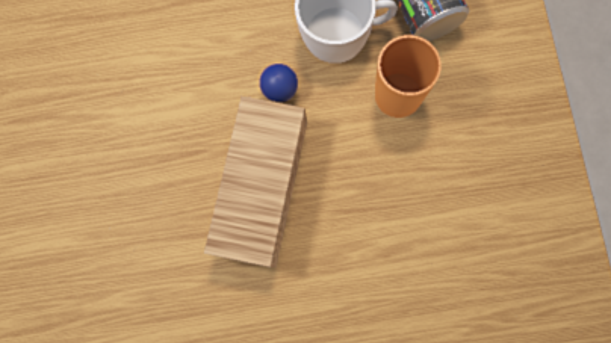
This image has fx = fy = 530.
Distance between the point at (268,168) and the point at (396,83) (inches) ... 8.2
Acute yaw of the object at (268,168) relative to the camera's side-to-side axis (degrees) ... 78
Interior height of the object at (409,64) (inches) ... 4.0
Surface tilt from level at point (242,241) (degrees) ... 0
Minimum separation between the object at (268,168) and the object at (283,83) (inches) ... 0.5
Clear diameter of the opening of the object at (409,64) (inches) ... 2.6
